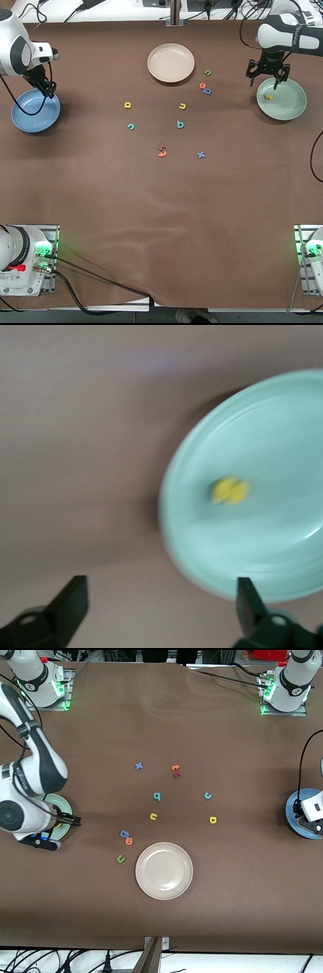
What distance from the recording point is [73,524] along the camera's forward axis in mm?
242

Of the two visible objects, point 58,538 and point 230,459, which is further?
point 58,538

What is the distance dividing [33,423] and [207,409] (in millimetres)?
132

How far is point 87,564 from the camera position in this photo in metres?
0.26

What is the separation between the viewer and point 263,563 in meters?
0.25

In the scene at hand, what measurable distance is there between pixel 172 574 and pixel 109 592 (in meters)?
0.07

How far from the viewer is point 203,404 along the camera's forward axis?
199 millimetres

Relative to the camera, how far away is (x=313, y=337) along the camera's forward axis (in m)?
0.18

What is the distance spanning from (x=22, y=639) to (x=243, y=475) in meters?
0.18

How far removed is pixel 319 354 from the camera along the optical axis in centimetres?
18.3

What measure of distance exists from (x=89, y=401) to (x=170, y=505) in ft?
0.32

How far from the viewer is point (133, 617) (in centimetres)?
28.8

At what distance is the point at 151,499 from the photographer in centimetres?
23.1

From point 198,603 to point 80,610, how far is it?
0.17 metres

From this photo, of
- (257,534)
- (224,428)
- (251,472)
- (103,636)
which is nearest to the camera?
(224,428)

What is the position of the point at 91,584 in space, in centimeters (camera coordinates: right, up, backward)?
(-7.0, -9.8, -26.9)

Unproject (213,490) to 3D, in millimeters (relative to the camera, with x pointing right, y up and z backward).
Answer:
(44, -4, -217)

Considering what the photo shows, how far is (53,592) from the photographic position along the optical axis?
274 millimetres

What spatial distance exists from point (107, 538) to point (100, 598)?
0.245 feet

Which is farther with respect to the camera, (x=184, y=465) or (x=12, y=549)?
(x=12, y=549)

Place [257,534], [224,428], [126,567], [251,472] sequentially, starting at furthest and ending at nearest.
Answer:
[126,567] > [257,534] > [251,472] > [224,428]

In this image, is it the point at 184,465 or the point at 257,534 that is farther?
the point at 257,534

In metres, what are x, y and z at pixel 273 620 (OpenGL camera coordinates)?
(0.045, -0.054, -0.102)
